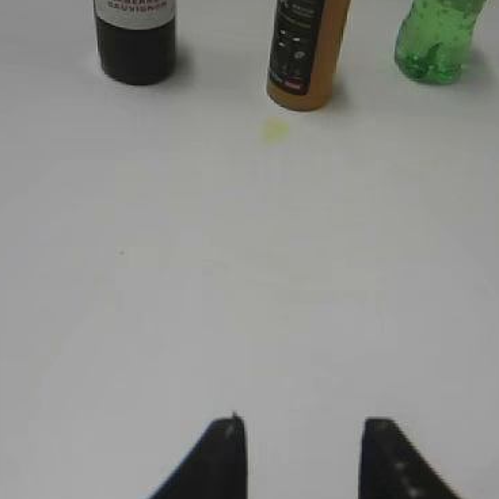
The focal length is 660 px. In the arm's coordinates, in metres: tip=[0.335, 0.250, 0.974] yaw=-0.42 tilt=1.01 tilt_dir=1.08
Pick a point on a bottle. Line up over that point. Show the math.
Bottle: pixel (311, 12)
Where the gripper would land: below the image
Gap right in the image ~ 0.021 m
Gap up in the image ~ 0.380 m
Image right, in the arm's axes = (cos(yaw), sin(yaw)) = (cos(-0.42), sin(-0.42)) = (0.913, -0.408)
Image up, in the arm's axes = (-sin(yaw), cos(yaw)) = (0.408, 0.913)
Move = gap right * image right + gap up * image up = 0.021 * (0.913, -0.408) + 0.380 * (0.408, 0.913) = (0.174, 0.338) m
Goal = tip + move = (0.335, 0.250) + (0.174, 0.338) = (0.509, 0.588) m
Distance to move = sqrt(0.174**2 + 0.338**2) = 0.380 m
Lined up already (within 0.02 m)? 0.380 >= 0.02, so no
